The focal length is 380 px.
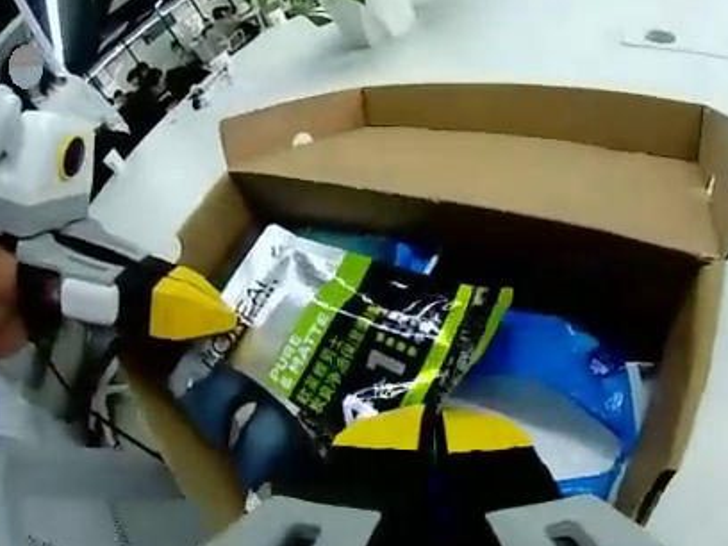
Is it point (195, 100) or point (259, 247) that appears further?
point (195, 100)

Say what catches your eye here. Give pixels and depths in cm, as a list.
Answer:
- blue packet (571, 357): 12.2 cm
- silver pouch (368, 332): 15.2 cm
- open cardboard shoe box (714, 198): 10.1 cm

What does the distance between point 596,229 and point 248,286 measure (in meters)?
0.171

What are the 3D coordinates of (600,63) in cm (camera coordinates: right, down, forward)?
(22.7, -20.8, 27.5)

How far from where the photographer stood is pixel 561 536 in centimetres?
4.8

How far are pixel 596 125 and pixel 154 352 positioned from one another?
34.5 cm

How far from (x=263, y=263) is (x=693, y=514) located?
251 millimetres

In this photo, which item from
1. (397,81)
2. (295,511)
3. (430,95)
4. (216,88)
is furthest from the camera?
(216,88)

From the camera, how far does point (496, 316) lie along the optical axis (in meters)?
0.136

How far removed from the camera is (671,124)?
16.1cm

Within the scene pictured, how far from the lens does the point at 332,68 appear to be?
1.925 feet

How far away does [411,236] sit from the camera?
171 millimetres

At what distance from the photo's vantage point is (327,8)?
1.803 ft

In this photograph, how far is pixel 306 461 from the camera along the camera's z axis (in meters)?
0.145

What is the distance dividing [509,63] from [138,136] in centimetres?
181.2

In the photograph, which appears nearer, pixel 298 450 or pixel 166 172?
pixel 298 450

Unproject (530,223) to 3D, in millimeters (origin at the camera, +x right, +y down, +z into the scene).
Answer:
(57, -17, 119)

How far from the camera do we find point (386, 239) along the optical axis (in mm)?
183
